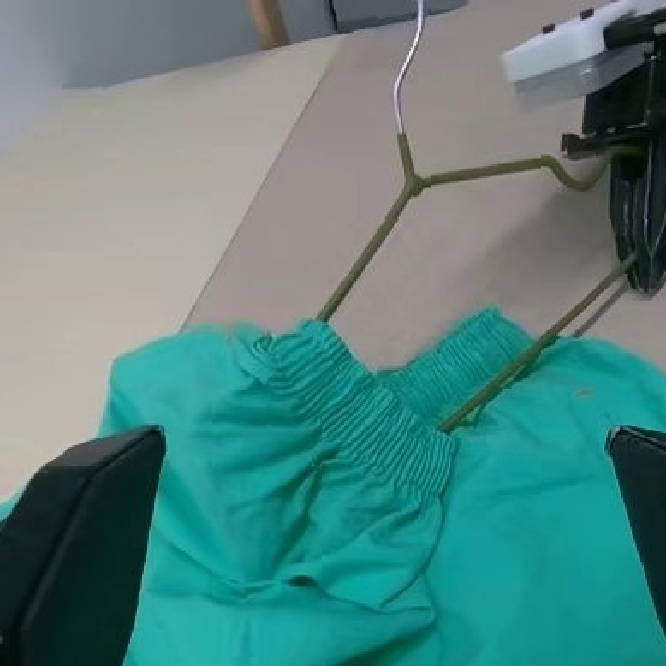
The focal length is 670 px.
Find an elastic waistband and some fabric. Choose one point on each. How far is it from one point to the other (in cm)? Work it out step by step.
Elastic waistband: pixel (365, 420), depth ≈ 26.5 cm
Fabric: pixel (392, 608), depth ≈ 23.6 cm
Difference across the image ≈ 6.7 cm
Depth difference = 26.5 - 23.6 = 2.9 cm
Distance = √(difference across the image² + depth difference²) = √(6.7² + 2.9²) = 7.3 cm
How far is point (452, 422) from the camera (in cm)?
28.4
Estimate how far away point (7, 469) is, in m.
0.389
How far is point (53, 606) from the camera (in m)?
0.065
